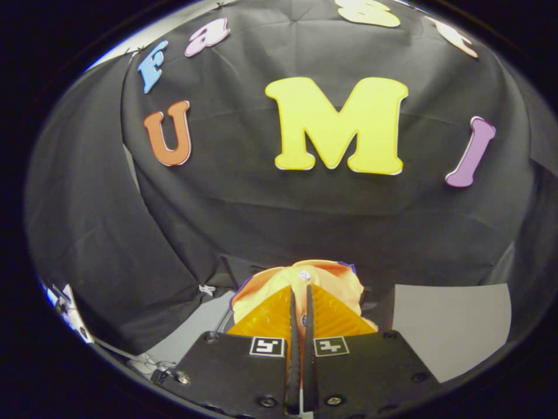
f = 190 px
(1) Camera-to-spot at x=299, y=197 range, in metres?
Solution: 0.614
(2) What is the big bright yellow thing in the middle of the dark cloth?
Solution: A letter M
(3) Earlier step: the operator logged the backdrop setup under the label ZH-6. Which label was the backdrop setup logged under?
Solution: The backdrop setup was logged under the label ZH-6.
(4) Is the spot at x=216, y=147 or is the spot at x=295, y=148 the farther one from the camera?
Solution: spot at x=216, y=147
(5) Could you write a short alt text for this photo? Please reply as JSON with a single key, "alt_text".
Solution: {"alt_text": "Fisheye view past a black gripper toward colourful letters on a dark cloth backdrop"}
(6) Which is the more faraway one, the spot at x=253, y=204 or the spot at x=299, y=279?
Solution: spot at x=253, y=204
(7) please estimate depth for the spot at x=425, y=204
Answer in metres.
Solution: 0.483
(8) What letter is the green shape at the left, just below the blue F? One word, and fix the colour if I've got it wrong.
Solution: Orange-brown
